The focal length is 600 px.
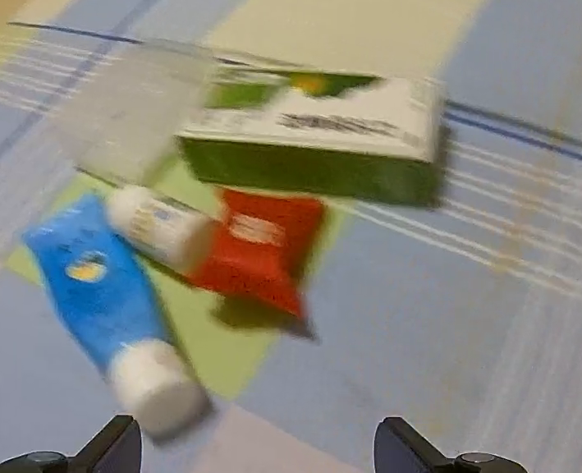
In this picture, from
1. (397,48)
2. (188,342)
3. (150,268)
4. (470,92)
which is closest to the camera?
(188,342)

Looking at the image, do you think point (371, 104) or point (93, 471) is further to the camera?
point (371, 104)

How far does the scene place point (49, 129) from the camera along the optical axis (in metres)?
0.344

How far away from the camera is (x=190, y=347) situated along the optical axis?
239mm

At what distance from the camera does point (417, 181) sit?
25.0 cm

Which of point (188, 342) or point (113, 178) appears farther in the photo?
point (113, 178)

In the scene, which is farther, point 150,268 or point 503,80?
point 503,80

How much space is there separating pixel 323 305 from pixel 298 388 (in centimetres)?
3.6

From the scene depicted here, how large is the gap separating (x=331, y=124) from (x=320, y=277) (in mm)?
66

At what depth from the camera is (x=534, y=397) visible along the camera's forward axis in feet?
0.664

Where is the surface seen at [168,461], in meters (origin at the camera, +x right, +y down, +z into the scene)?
(-0.044, 0.081, 0.210)

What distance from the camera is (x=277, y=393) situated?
221mm

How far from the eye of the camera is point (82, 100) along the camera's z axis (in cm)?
35.3

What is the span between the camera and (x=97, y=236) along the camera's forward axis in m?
0.274

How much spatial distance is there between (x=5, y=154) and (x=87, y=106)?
0.189 ft

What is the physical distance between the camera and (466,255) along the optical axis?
243 mm

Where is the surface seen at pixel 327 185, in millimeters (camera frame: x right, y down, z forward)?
(16, -22, 267)

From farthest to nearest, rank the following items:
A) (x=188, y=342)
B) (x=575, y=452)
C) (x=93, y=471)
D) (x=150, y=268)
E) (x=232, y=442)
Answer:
(x=150, y=268)
(x=188, y=342)
(x=232, y=442)
(x=575, y=452)
(x=93, y=471)

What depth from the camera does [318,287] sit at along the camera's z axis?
0.808 ft

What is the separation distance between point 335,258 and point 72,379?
0.120 metres

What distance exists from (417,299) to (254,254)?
66 millimetres

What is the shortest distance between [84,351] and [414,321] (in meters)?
0.136

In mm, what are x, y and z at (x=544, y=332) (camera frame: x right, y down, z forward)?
(96, 35, 217)
